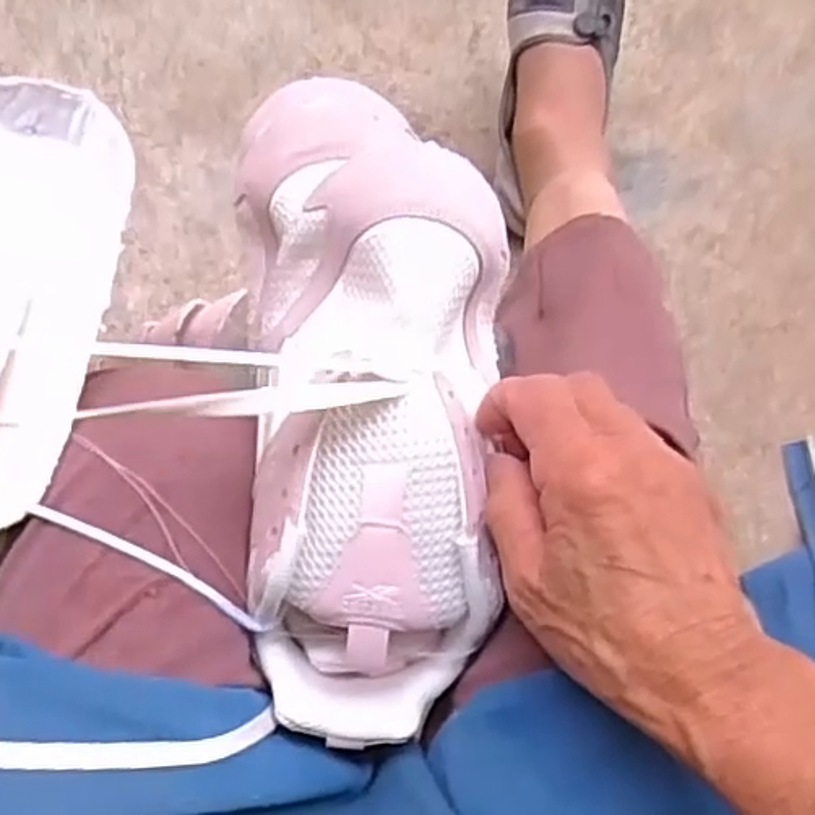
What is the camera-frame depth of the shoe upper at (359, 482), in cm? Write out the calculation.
Edge pixels: (359, 81), (371, 747)
Actual size across the line of sight ~ 26.1 cm
Size in the image = sqrt((371 - 359)**2 + (747 - 81)**2) = 666 px
Focal length ~ 940 px
Distance = focal length * actual size / size in the image = 940 * 26.1 / 666 = 36.8 cm
